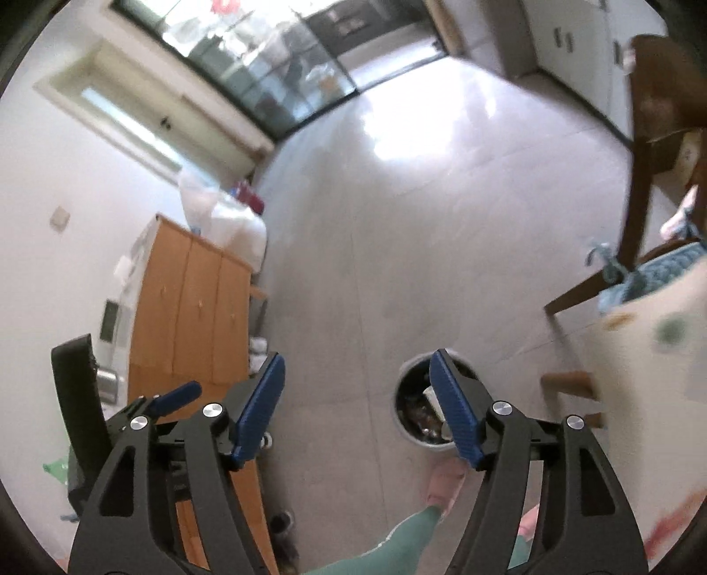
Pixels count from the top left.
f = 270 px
In camera coordinates, the surface at (425, 90) has a depth of 139 cm.
The picture puts the surface at (372, 269) at a depth of 108 cm.
Seen from the camera, the surface at (424, 132) lies at a depth of 123 cm.
Measured in 3D, the distance from the surface at (516, 239) to the surface at (436, 243) is 30 cm.
In this photo, of the surface at (436, 243) and the surface at (281, 261), the more distant one is the surface at (281, 261).
The surface at (424, 132) and the surface at (281, 261) sit about 102 cm from each other.
Along the optical axis, the surface at (450, 228) is offset behind the surface at (516, 239) by 15 cm.
The distance of the surface at (425, 90) from the surface at (450, 228) is about 115 cm.
